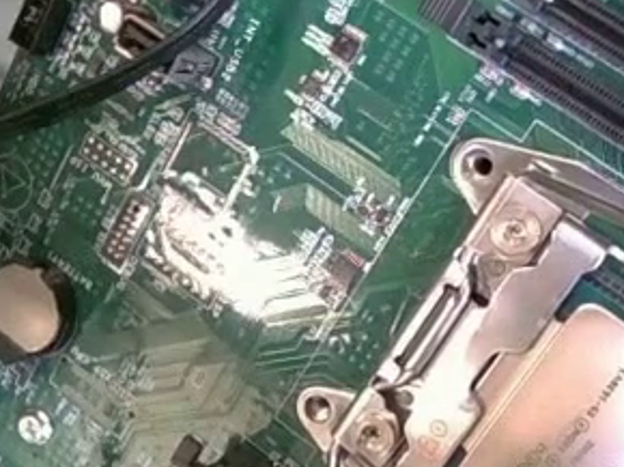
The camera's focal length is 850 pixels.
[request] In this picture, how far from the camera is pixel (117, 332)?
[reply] 18cm
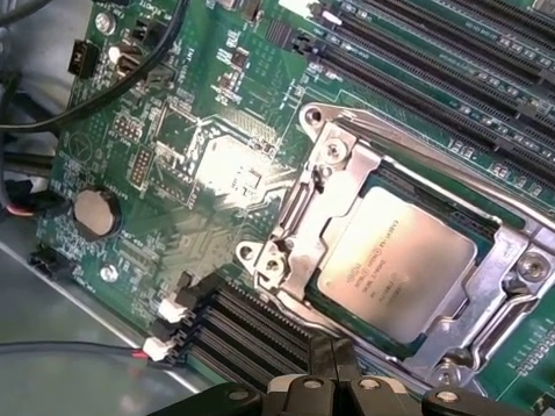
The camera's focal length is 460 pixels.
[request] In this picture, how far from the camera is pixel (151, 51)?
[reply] 15cm
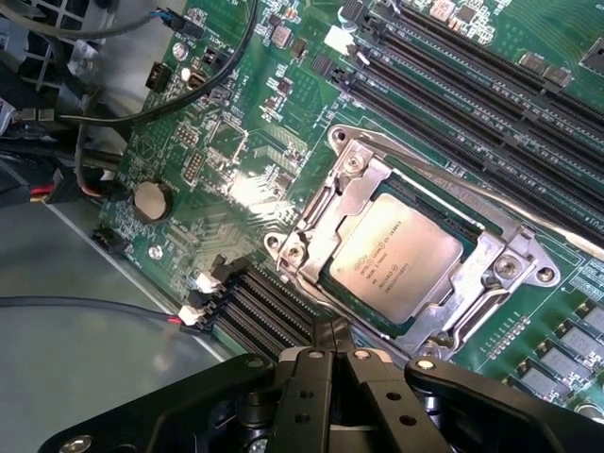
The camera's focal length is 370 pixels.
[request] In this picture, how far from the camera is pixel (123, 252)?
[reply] 21cm
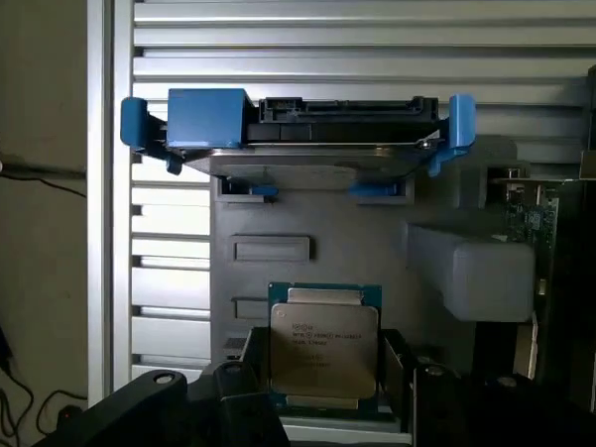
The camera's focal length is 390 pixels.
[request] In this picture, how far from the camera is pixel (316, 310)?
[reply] 14cm
